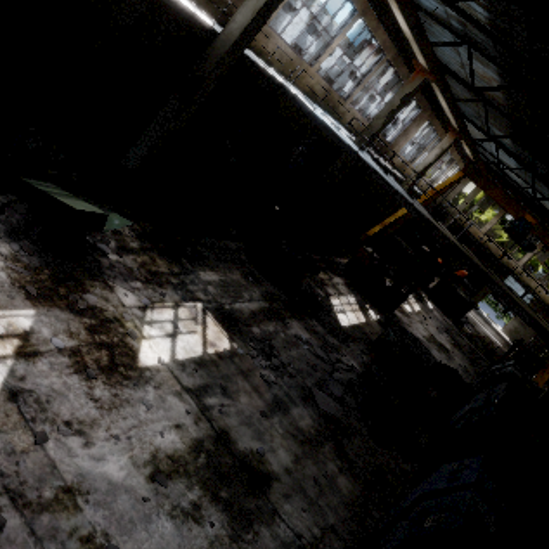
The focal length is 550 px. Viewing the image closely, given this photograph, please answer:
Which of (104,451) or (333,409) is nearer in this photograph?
(104,451)

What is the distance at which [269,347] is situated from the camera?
11682 millimetres

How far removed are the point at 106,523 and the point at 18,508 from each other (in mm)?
920

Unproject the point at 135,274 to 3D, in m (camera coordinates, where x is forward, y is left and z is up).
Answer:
(10.27, 2.50, 0.02)

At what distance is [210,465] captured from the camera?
7689 millimetres

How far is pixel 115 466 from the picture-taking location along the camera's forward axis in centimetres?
654

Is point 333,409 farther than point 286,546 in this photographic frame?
Yes

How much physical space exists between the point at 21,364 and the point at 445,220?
41.2m

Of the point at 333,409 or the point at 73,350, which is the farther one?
the point at 333,409

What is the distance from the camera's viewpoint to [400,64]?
25055 millimetres

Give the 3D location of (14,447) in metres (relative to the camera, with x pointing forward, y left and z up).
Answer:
(5.85, 2.61, -1.74)

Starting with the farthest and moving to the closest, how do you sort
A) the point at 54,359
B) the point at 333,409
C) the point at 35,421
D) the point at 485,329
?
the point at 485,329 → the point at 333,409 → the point at 54,359 → the point at 35,421

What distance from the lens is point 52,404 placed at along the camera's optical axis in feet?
21.7

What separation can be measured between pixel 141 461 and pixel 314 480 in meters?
3.35

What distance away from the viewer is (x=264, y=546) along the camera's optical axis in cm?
721

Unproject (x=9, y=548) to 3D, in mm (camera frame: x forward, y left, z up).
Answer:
(5059, 2283, -2364)

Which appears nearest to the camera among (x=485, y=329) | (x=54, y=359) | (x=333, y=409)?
(x=54, y=359)

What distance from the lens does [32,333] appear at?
7265 mm

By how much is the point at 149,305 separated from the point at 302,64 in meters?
13.5

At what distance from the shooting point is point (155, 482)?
22.2 ft

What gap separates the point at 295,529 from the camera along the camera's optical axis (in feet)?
25.9

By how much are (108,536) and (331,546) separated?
3.66m

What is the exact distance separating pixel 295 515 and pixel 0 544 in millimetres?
4231
